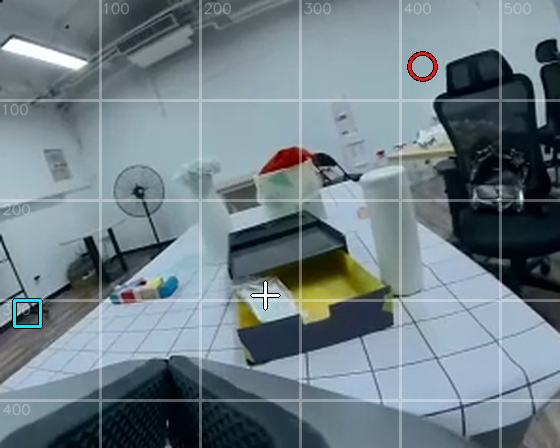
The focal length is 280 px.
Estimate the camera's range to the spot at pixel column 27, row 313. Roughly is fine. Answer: 245 cm.
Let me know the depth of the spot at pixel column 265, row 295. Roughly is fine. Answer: 44 cm.
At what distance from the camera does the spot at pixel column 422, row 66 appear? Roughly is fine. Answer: 362 cm.
